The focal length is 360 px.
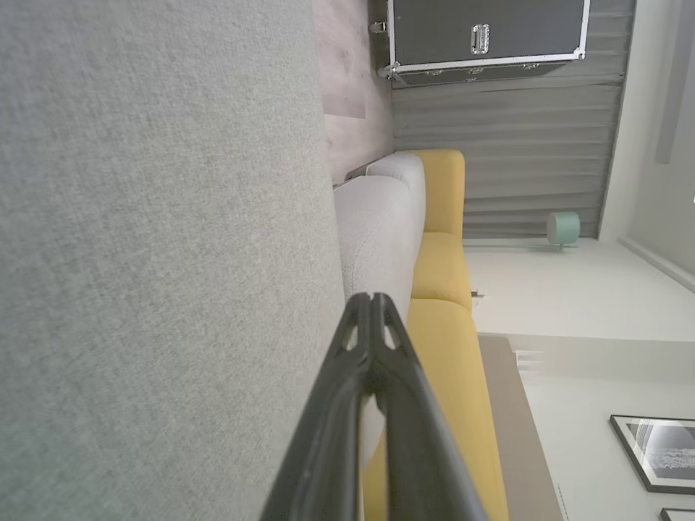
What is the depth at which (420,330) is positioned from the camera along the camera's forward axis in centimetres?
149.1

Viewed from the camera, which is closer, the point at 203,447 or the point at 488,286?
the point at 203,447

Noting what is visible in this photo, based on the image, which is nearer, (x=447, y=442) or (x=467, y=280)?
(x=447, y=442)

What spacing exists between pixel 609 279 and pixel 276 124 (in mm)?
3098

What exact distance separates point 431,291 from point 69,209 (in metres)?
1.805

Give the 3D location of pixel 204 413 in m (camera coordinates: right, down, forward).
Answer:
(-0.065, 0.070, 0.161)

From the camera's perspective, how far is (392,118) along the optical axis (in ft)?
10.933

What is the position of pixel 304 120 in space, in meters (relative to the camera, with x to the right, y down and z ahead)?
(-0.034, -0.113, 0.291)

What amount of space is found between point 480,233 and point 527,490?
2936 millimetres

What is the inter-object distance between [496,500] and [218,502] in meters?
0.895

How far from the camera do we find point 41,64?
3.92 inches

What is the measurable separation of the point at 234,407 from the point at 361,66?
2.314 m

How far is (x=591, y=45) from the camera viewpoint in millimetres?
2928

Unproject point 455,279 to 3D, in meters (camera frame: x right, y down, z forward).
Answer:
(0.603, 0.107, 1.954)

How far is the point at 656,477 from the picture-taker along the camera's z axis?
1317 mm

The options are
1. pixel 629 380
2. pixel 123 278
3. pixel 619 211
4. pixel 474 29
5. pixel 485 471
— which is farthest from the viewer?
pixel 619 211

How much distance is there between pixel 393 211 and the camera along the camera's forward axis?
3.675 ft

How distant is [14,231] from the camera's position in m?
0.094

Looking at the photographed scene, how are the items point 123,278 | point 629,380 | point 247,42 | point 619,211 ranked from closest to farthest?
point 123,278, point 247,42, point 629,380, point 619,211

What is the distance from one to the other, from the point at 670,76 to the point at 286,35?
401.0cm

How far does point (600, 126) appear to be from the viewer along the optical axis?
10.259 feet

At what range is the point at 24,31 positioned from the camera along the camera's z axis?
0.095 m

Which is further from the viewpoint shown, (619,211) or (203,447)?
(619,211)
